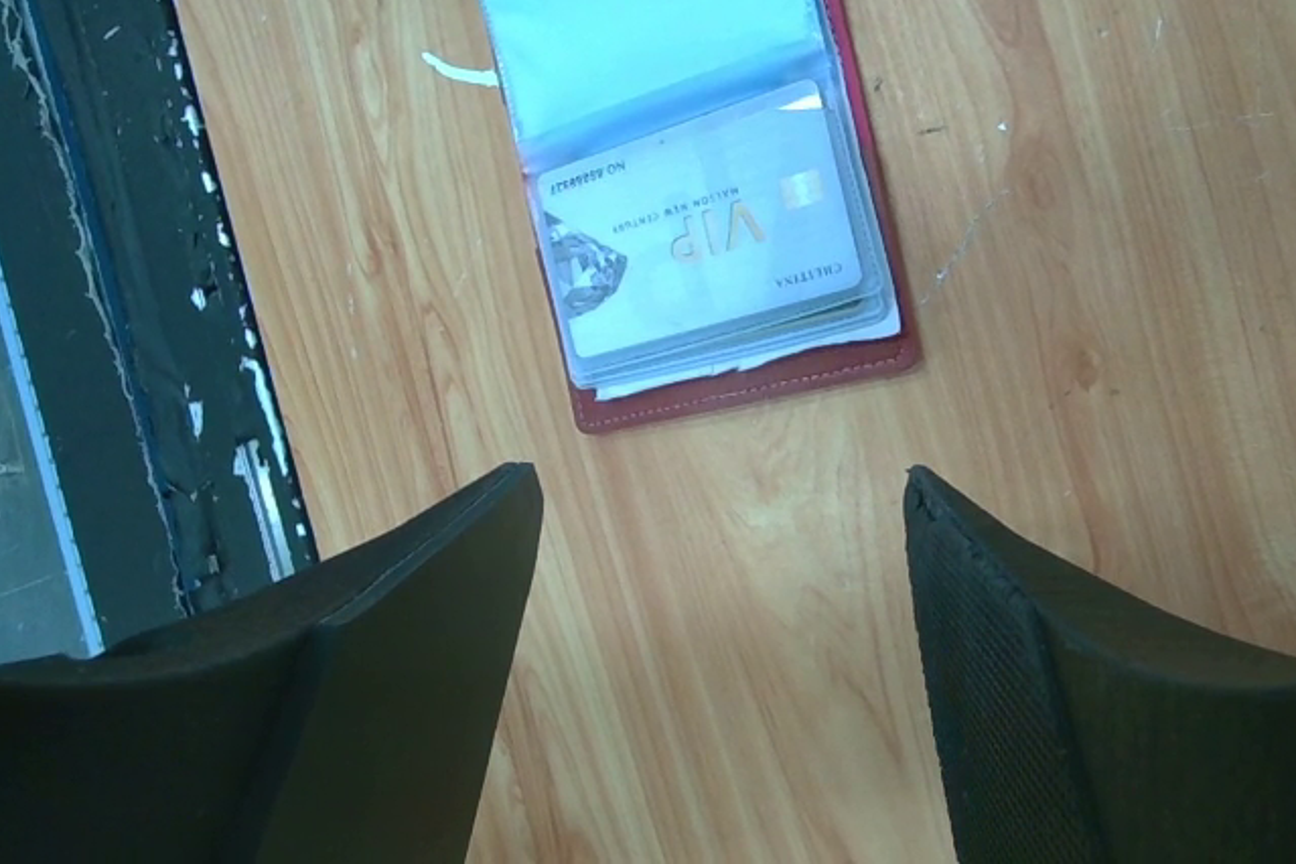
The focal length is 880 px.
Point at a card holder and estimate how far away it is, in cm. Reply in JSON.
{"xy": [643, 41], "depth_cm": 23.4}
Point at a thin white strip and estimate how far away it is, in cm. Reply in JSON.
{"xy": [23, 368], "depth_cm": 34.8}
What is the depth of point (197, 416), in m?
0.321
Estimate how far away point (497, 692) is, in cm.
12.9
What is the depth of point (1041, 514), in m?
0.221
